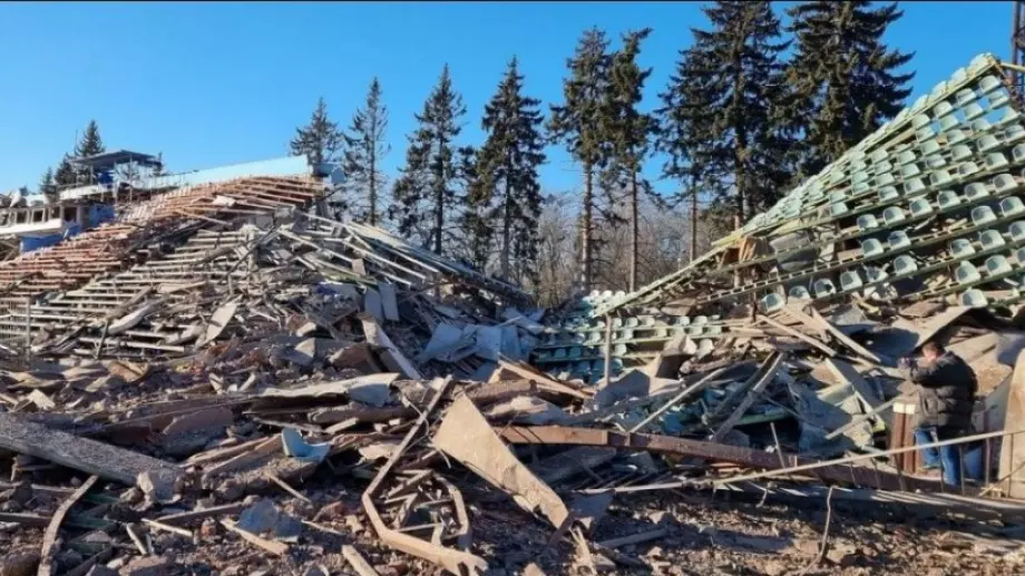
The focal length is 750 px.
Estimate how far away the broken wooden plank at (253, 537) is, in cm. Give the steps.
Opposite edges: (220, 522), (287, 551)
True size ≈ 42.8 cm
Size in pixels = √((287 − 220)² + (551 − 522)²) = 73 px
Distance from the camera = focal length × true size ÷ size in pixels = 750 × 42.8 ÷ 73 = 439.7 cm
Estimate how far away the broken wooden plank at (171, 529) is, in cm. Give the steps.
Opposite edges: (141, 521), (194, 536)
True size ≈ 33.9 cm
Size in pixels = √((194 − 141)² + (536 − 521)²) = 55 px
Distance from the camera = focal length × true size ÷ size in pixels = 750 × 33.9 ÷ 55 = 462.3 cm
